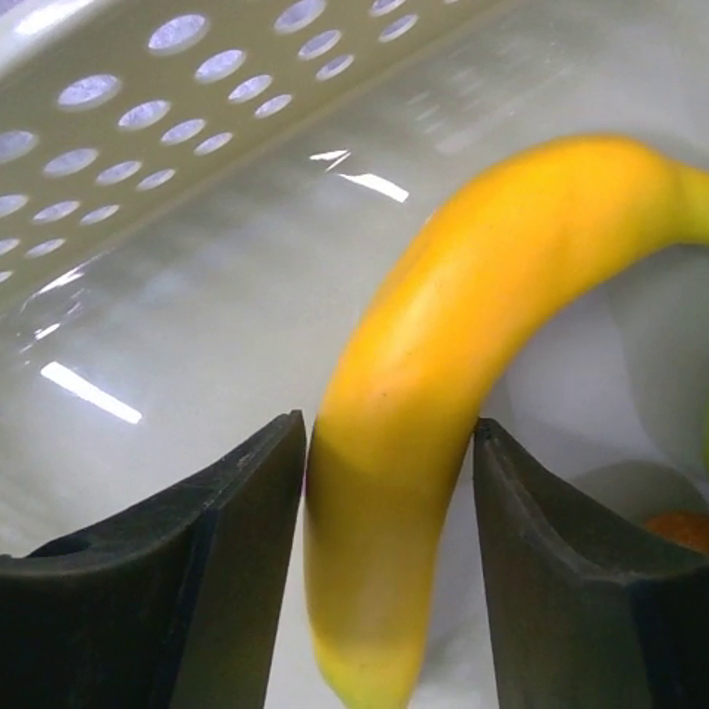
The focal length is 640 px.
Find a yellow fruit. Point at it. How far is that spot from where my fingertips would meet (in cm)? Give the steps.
Where the fingertips would meet: at (384, 432), depth ≈ 14.9 cm
Yellow fruit: at (587, 203), depth ≈ 12.1 cm
Forward = object depth − fingertip depth = 12.1 − 14.9 = -2.8 cm
Right of the fingertips ≈ 3.9 cm
Down from the fingertips ≈ -4.7 cm
Total distance = √(forward² + right² + down²) = √((-2.8)² + 3.9² + (-4.7)²) = 6.7 cm
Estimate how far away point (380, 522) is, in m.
0.134
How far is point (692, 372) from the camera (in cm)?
15.9
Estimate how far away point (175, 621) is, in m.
0.071
